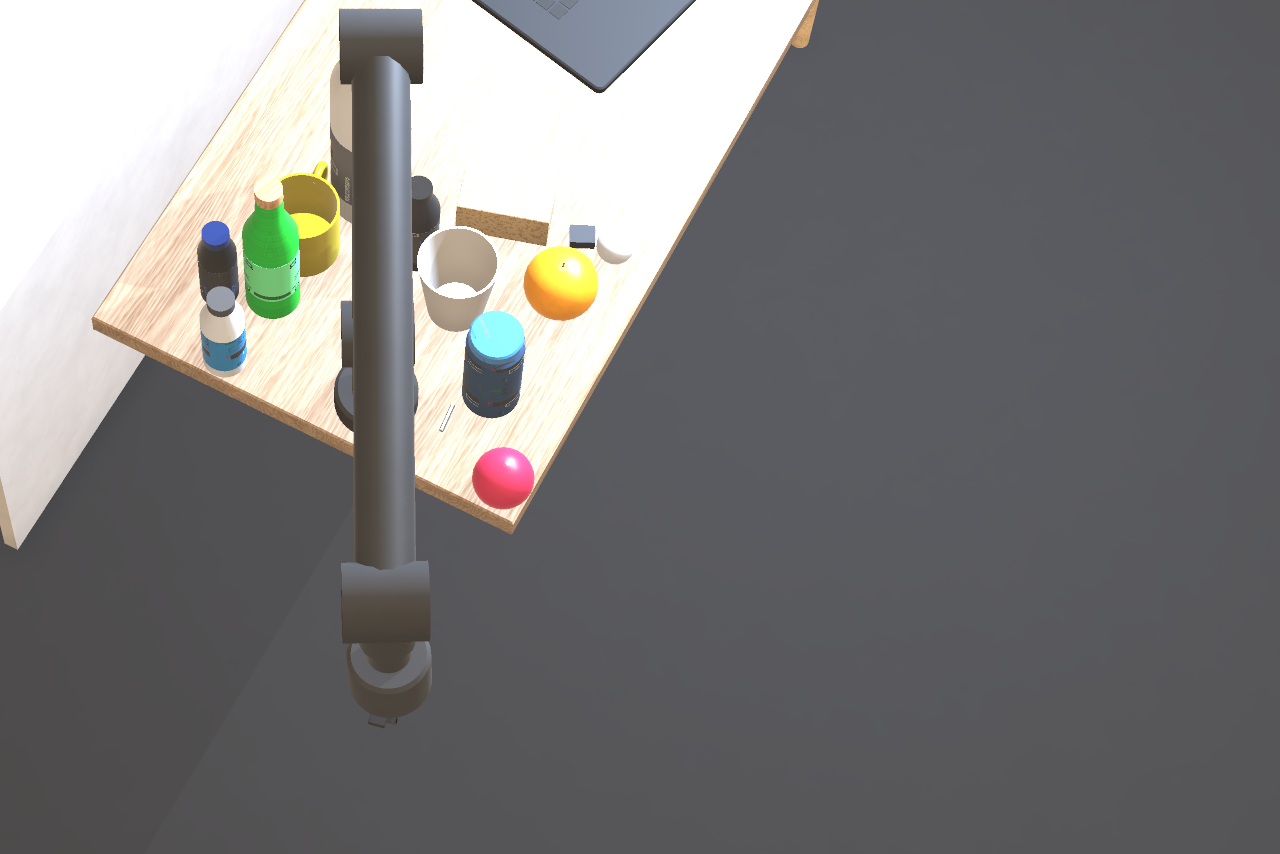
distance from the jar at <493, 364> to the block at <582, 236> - 0.27 m
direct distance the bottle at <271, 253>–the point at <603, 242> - 0.39 m
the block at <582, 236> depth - 3.41 m
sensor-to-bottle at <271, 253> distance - 3.22 m
